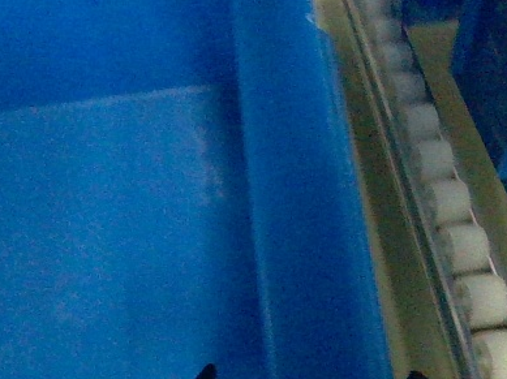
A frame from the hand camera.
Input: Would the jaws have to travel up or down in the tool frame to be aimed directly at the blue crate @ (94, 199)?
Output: down
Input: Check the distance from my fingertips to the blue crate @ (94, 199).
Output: roughly 19.0 cm
